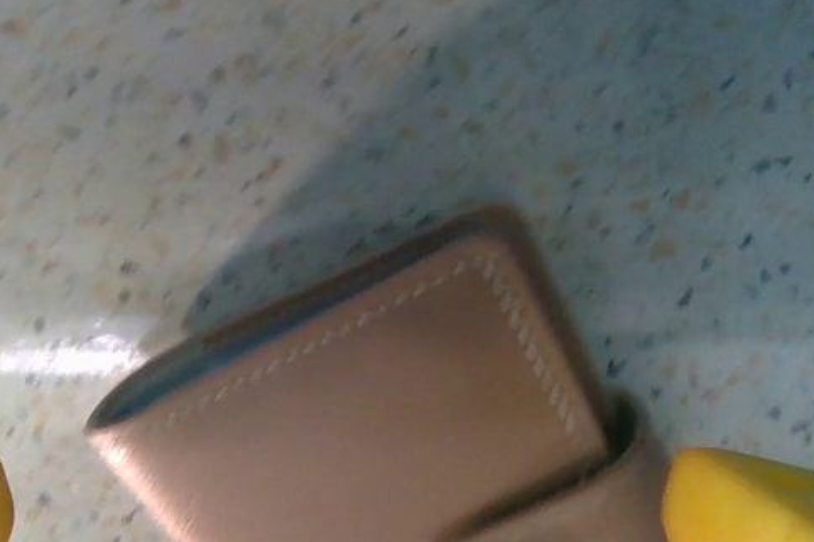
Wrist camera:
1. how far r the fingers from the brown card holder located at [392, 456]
about 1.2 centimetres
